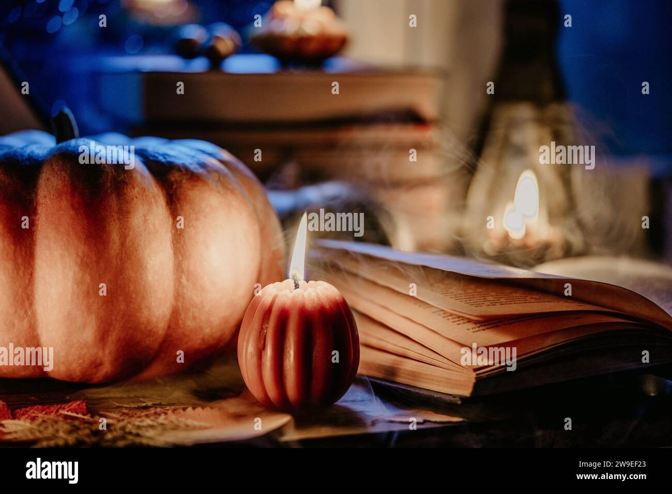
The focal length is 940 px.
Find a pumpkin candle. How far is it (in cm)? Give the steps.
Position in the image: (298, 341)
Edge pixels: (297, 411), (304, 214)
Apparent size = sqrt((304 - 297)^2 + (411 - 214)^2) = 197 px
Actual size: about 8.0 cm
Distance from the camera = focal length * actual size / apparent size = 940 * 8.0 / 197 = 38.2 cm
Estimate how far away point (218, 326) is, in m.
0.426
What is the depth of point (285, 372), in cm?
38.0
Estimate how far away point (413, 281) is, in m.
0.432
